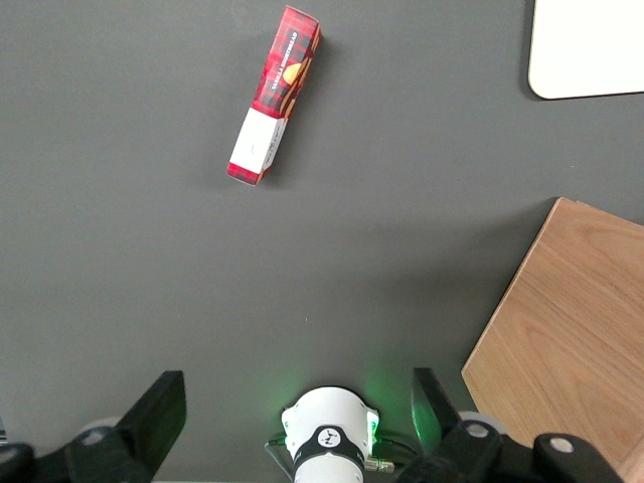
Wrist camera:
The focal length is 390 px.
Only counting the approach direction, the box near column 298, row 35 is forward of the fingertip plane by 33.8 cm.
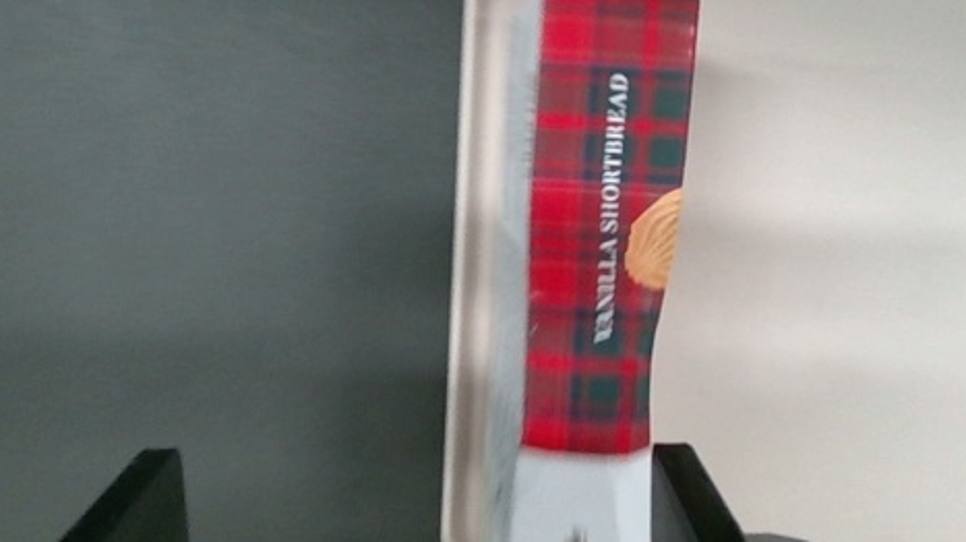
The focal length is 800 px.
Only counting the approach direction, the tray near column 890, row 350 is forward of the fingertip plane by 15.6 cm.
